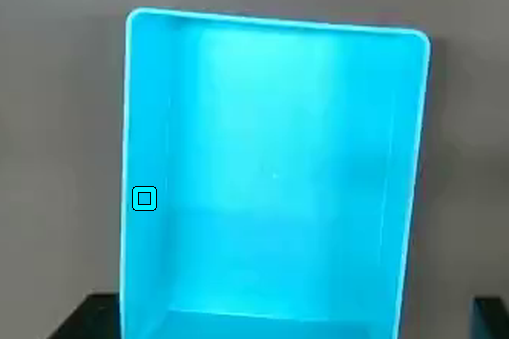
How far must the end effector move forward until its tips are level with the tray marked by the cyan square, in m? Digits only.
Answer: 0.372
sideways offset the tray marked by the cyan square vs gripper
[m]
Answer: 0.166 left
